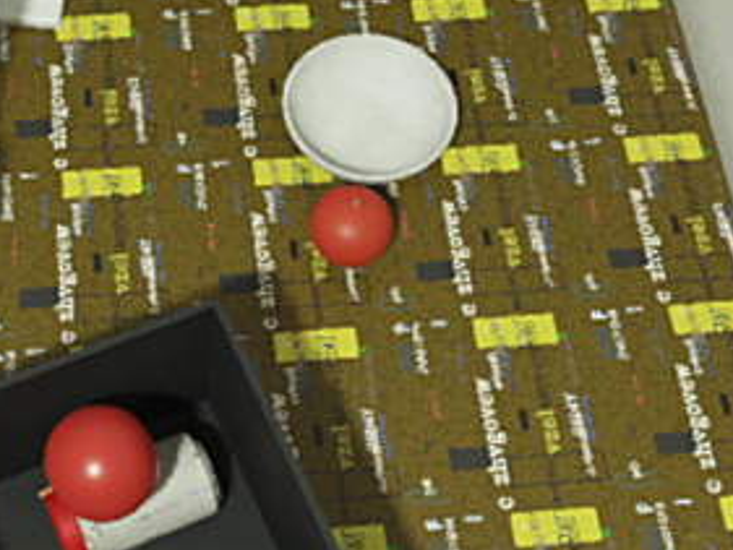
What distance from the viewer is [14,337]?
105.6cm

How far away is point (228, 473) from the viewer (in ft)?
3.369

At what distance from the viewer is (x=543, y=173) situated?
1185mm

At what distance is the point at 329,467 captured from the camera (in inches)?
41.05

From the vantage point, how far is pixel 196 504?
0.963 m

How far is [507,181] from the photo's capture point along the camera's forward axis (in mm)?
1177

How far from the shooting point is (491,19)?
1253 millimetres

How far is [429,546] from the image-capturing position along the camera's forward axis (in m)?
1.026

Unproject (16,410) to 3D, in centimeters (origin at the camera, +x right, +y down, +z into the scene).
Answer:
(-23.3, 9.1, 90.1)

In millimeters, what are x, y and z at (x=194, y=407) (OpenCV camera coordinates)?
(-132, 102, 1047)

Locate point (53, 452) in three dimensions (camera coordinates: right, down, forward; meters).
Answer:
(-0.202, 0.115, 0.876)

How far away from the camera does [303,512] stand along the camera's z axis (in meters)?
0.873
